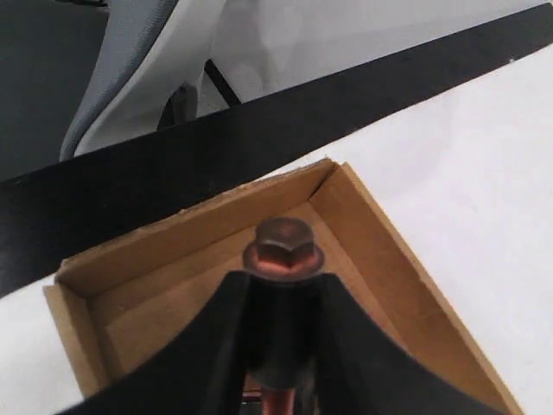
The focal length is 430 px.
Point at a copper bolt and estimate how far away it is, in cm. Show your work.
Location: (282, 254)
Endpoints: (245, 249), (320, 249)
Size in pixels = 320 - 245 = 75 px
True size ≈ 1.9 cm
Depth = focal length × true size / size in pixels = 430 × 1.9 / 75 = 10.9 cm
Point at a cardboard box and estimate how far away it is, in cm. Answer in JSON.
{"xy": [123, 296], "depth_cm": 19.9}
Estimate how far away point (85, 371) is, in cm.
14.8
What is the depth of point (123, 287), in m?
0.200
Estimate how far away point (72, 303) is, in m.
0.167
